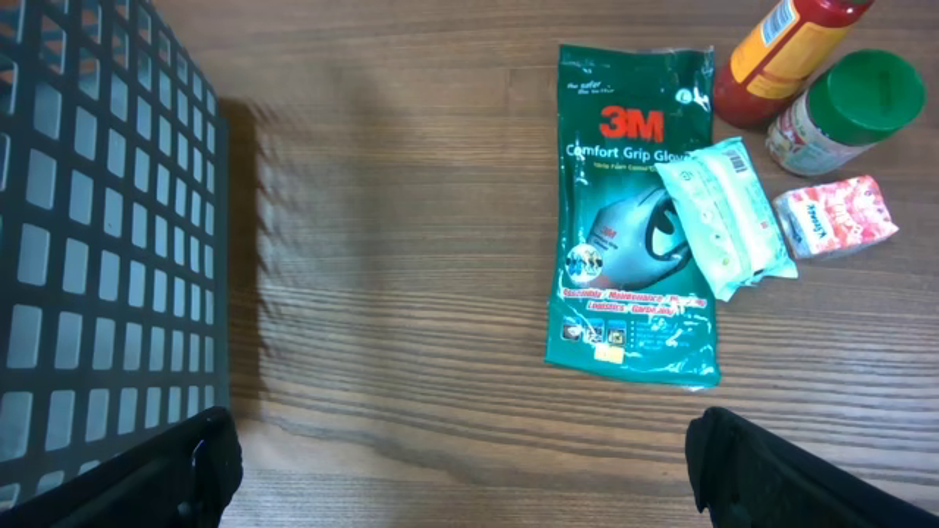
Query: If a pan meant to centre the pale teal packet near [729, 217] went the wrong way, which edge of the view would the pale teal packet near [729, 217] drift toward, right or left?
Result: right
Query: To drag the small pink box near [834, 217] away from the centre of the photo, which way should it be pulled, left or right?
Result: right
Query: If the left and right halves of the photo were swapped, would the small pink box near [834, 217] end up in the right half?
Result: no
